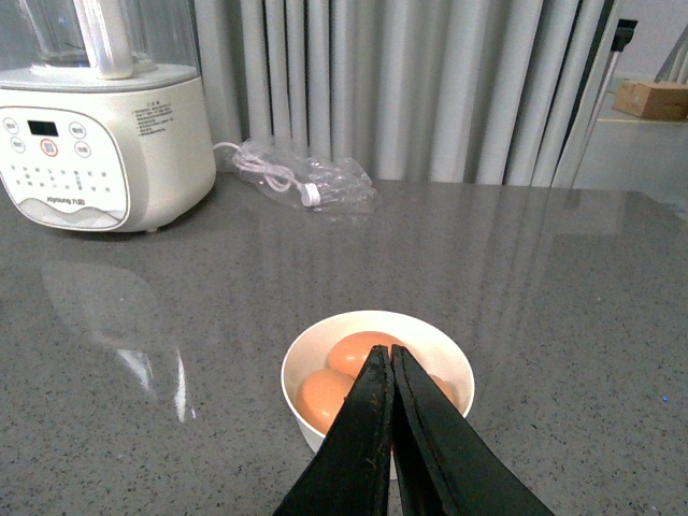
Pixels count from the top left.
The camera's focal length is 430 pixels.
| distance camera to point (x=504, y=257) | 48.8 cm |
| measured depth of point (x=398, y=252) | 49.5 cm |
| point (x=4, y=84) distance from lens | 40.9 cm |
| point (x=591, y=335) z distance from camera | 37.2 cm |
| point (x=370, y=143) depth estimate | 71.6 cm |
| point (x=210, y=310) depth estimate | 38.9 cm |
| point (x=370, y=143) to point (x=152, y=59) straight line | 34.3 cm |
